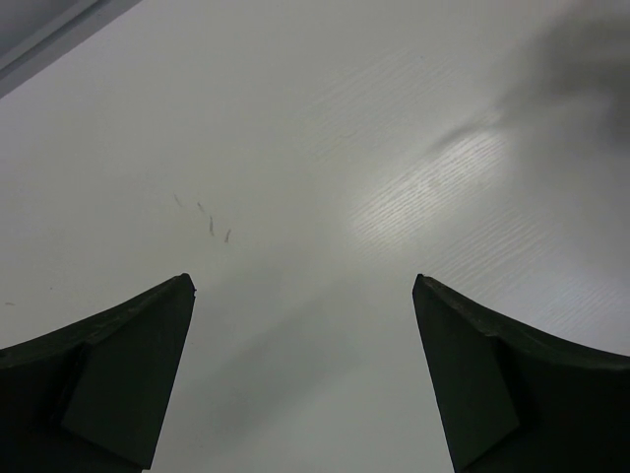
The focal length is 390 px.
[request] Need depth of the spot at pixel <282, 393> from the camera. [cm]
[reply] Around 34.4 centimeters.
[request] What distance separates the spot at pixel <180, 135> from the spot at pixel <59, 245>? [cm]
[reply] I get 15.2 centimeters.
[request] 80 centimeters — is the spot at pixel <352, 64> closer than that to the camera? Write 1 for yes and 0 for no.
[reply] 1
